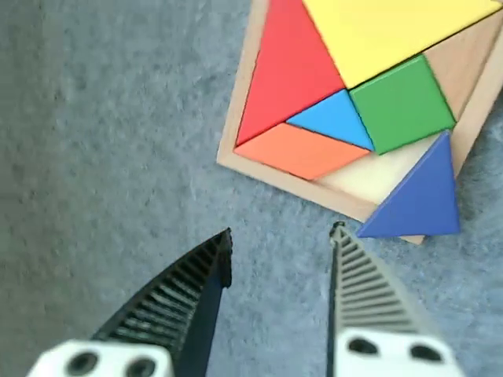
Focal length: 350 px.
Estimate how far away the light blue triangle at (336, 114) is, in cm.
16.4
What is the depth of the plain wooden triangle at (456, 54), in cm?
14.4
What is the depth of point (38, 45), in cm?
26.1
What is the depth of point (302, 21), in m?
0.17
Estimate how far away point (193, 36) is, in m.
0.21
